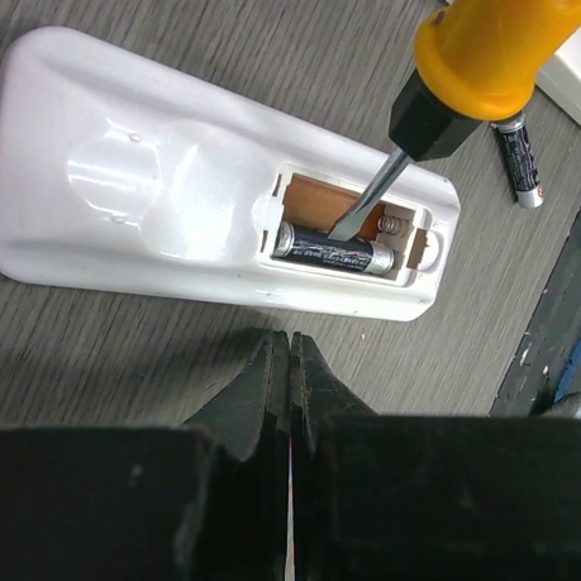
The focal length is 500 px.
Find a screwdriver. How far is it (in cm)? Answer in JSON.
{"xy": [481, 48], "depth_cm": 6.2}
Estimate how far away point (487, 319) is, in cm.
22.2
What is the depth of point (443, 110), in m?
0.073
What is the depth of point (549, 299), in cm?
25.0
